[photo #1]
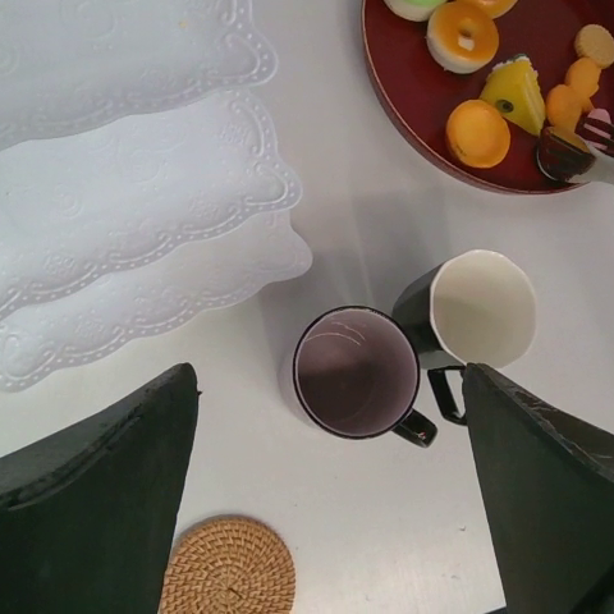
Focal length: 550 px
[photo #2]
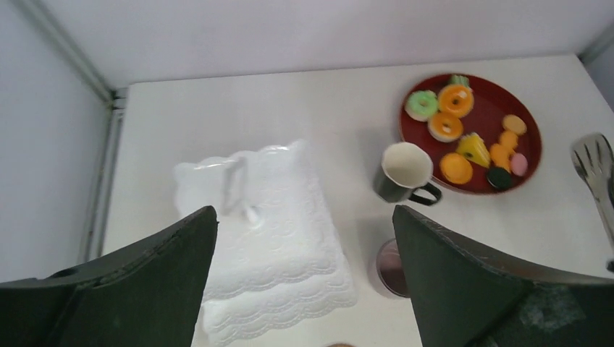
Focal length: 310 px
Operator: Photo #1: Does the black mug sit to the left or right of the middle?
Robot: right
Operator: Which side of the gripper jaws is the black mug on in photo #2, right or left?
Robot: right
